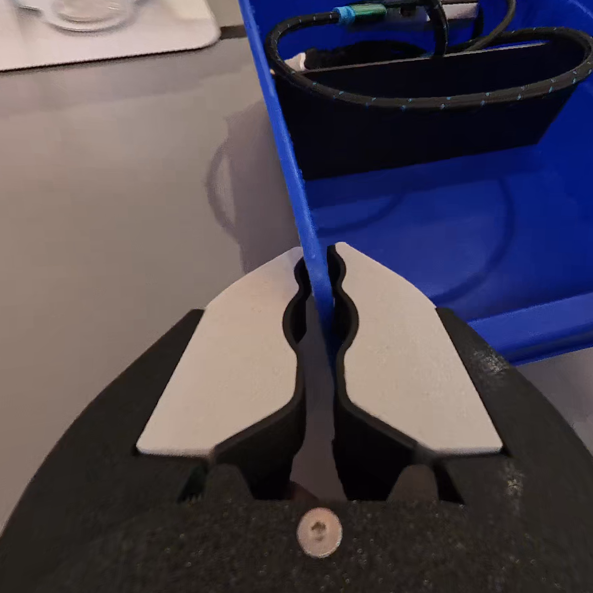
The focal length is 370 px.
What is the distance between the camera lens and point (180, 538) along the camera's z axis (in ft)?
0.169

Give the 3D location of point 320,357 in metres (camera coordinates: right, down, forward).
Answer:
(0.015, 0.034, 0.212)

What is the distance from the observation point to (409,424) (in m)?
0.067

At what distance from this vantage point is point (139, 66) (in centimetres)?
34.0

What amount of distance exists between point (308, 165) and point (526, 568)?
217mm

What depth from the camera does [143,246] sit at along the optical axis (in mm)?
248

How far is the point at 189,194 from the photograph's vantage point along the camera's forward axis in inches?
10.59

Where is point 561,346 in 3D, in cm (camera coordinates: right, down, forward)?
(10.8, 2.0, 14.2)

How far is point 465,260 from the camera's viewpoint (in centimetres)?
20.8

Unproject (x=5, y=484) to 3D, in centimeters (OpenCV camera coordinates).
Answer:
(-13.2, 8.5, 18.6)

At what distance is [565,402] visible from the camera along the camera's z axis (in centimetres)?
20.0

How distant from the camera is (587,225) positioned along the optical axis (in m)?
0.213

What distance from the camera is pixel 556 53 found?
18.3 centimetres

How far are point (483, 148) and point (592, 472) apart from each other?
23.5 cm

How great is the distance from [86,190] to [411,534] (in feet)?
0.961

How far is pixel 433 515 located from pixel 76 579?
0.046 m
